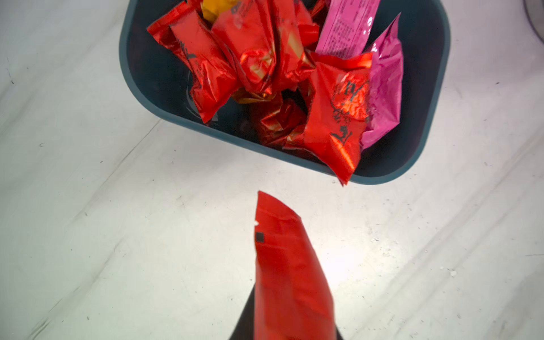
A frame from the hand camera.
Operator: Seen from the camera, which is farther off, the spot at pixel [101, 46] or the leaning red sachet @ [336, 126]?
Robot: the spot at pixel [101, 46]
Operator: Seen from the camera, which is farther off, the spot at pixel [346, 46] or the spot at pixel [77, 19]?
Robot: the spot at pixel [77, 19]
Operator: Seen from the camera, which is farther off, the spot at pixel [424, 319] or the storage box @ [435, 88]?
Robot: the spot at pixel [424, 319]
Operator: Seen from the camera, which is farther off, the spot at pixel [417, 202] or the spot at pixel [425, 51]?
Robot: the spot at pixel [417, 202]
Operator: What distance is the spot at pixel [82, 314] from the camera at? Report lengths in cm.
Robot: 19.2cm
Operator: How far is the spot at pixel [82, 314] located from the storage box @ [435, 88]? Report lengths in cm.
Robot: 37.8cm
